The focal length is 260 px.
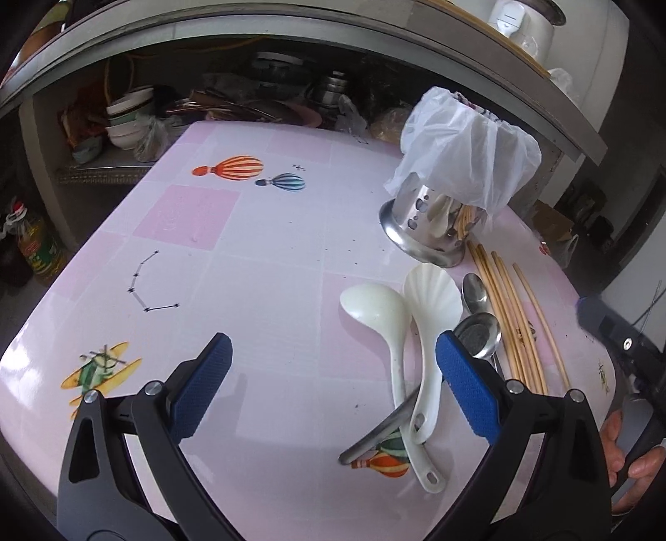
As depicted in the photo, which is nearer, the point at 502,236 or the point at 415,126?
the point at 415,126

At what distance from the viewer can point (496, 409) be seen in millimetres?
58

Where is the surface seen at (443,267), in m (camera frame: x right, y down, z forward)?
(0.122, 0.004, 0.269)

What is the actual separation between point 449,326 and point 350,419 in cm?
12.6

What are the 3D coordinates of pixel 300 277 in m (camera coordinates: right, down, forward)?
(-0.029, 0.011, 0.215)

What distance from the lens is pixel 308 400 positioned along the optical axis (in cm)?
14.7

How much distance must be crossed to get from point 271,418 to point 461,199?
0.750ft

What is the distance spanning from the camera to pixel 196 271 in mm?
192

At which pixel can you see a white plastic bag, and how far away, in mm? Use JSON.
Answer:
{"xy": [462, 154], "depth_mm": 176}

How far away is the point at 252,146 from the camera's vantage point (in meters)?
0.341

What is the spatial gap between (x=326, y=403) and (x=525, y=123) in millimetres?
652

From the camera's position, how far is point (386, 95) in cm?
70.4

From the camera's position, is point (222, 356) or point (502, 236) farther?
point (502, 236)

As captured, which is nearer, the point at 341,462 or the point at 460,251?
the point at 341,462

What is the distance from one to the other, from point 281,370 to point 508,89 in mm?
527

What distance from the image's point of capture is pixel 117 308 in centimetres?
14.2

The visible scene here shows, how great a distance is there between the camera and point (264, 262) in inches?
8.51

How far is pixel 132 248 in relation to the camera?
0.186 m
